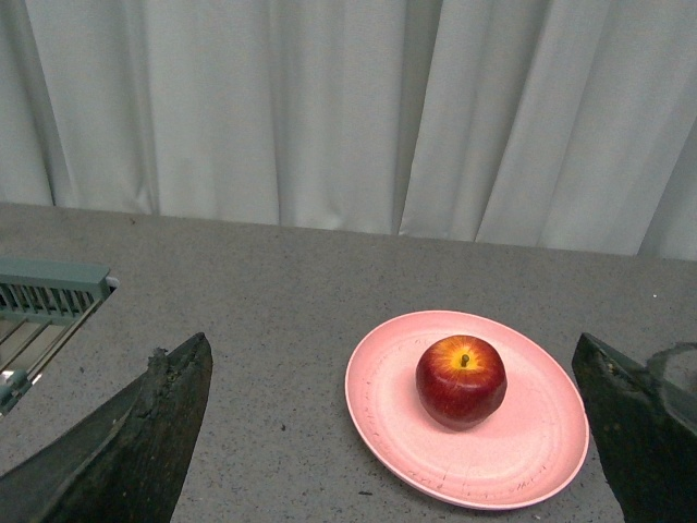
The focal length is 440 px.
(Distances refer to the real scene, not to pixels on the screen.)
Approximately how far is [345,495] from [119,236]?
54.7 cm

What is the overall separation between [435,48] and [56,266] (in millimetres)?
596

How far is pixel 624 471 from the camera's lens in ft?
0.27

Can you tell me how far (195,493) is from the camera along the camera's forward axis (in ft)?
1.15

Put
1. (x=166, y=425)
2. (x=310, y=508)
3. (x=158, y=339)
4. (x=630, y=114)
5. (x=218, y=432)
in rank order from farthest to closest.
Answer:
(x=630, y=114) → (x=158, y=339) → (x=218, y=432) → (x=310, y=508) → (x=166, y=425)

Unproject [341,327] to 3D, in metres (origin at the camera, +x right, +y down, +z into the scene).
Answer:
(-0.008, 0.072, 0.527)

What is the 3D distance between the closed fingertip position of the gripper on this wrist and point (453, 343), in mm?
314

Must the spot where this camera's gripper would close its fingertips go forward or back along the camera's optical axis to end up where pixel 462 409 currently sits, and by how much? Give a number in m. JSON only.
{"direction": "forward", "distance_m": 0.267}

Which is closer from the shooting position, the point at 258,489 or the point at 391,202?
the point at 258,489

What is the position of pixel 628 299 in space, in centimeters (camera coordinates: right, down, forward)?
(39.8, 4.4, 61.0)

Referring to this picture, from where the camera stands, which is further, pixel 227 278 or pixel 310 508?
pixel 227 278

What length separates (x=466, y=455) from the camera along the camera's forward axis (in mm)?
385

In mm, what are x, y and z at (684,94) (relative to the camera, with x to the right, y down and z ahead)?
(447, -231, 572)

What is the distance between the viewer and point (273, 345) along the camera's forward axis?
0.50 m

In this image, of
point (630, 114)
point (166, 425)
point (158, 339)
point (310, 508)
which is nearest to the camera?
point (166, 425)

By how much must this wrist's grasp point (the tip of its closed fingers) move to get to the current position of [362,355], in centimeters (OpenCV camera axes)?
(0.5, 7.3, 35.4)

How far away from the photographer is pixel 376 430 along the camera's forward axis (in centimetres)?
39.4

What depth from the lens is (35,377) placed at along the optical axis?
48.0 cm

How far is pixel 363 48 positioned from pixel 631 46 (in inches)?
13.44

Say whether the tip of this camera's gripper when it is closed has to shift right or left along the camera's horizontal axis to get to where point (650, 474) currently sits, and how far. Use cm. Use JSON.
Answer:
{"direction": "right", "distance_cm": 4.4}

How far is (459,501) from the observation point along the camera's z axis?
332 mm

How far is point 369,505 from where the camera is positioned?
0.35 metres

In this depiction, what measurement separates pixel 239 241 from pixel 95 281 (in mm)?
210

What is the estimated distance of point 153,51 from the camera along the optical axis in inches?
23.75

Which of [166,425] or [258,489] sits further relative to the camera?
[258,489]

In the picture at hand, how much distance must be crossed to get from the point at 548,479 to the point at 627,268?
454mm

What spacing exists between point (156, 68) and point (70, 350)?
0.40 metres
